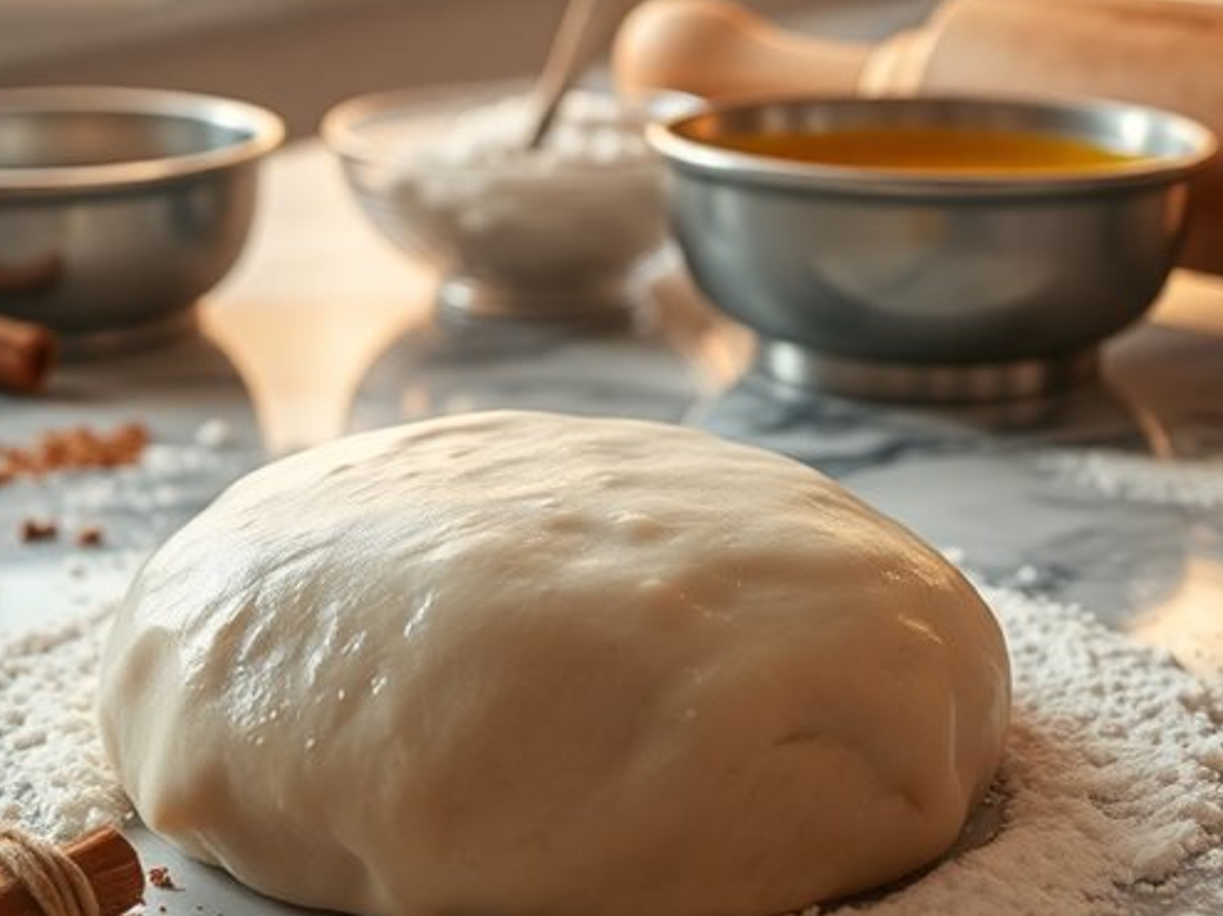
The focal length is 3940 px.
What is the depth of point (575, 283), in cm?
127.8
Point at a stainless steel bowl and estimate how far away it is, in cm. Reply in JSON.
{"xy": [932, 241], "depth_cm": 111.5}
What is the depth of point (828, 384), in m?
1.18
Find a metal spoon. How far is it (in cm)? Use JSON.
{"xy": [570, 48], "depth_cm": 128.6}
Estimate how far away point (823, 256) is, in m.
1.13
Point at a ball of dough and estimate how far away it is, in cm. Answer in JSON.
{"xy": [548, 682], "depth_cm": 83.3}
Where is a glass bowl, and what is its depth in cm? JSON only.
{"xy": [508, 196], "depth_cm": 123.4}
